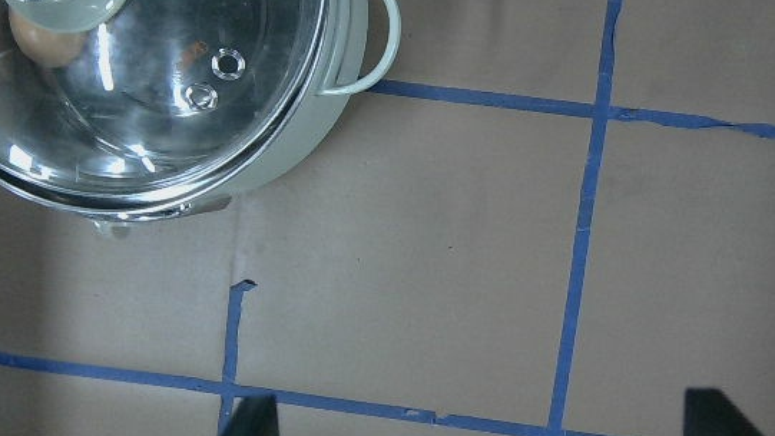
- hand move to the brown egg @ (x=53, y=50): 9.6 inches to the left / 4.0 inches up / 10.3 inches forward.
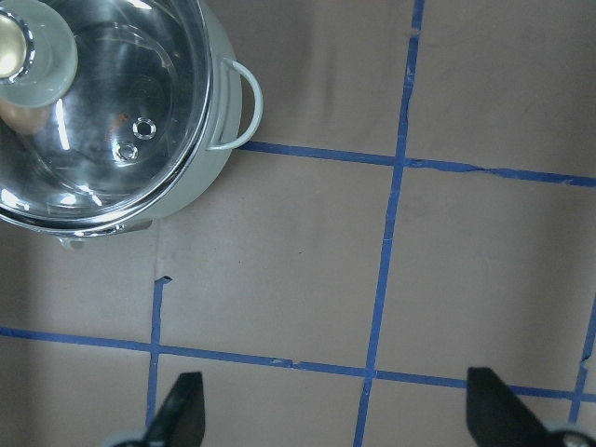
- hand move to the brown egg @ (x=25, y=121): 10.4 inches to the left / 4.9 inches up / 9.8 inches forward.
